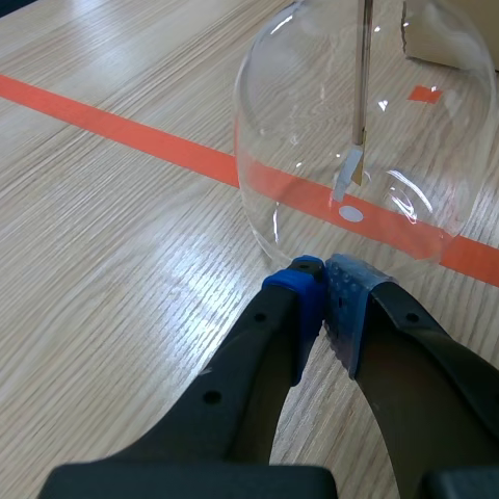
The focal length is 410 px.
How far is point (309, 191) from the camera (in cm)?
20.4
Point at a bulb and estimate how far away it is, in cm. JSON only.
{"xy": [383, 194], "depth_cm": 20.0}
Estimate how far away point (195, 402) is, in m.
0.081
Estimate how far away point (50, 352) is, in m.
0.161
